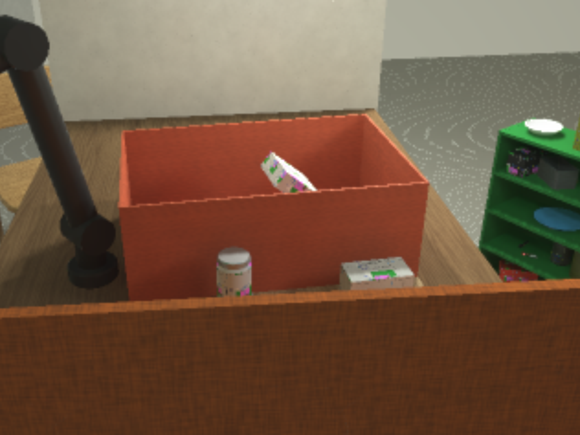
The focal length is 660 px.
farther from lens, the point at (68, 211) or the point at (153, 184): point at (153, 184)
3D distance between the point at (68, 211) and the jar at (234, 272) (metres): 0.4
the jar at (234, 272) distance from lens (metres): 1.2
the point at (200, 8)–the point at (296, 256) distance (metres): 1.1
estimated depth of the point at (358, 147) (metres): 1.7
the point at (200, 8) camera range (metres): 2.1
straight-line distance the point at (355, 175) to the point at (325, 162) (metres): 0.1
